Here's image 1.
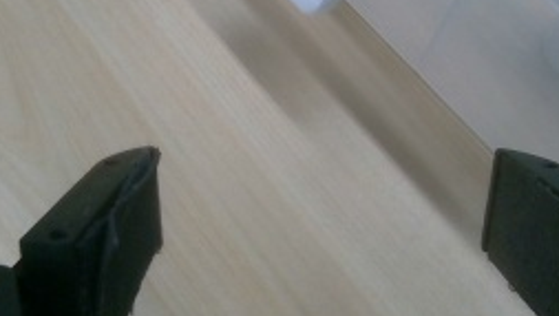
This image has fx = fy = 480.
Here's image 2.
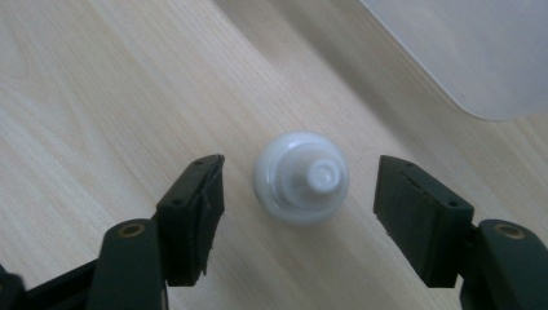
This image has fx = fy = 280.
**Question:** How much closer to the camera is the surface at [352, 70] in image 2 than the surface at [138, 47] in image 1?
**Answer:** 7.4 cm

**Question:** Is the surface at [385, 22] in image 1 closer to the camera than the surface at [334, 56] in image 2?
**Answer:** nope

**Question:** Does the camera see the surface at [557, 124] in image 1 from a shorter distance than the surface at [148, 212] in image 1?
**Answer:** nope

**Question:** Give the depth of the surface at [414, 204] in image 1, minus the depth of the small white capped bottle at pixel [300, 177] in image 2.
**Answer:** 6.2 cm

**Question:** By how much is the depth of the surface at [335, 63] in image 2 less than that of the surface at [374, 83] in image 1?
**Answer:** 6.9 cm

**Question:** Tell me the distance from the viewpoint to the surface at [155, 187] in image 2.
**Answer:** 13.5 cm

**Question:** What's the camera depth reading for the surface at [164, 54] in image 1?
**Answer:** 21.5 cm

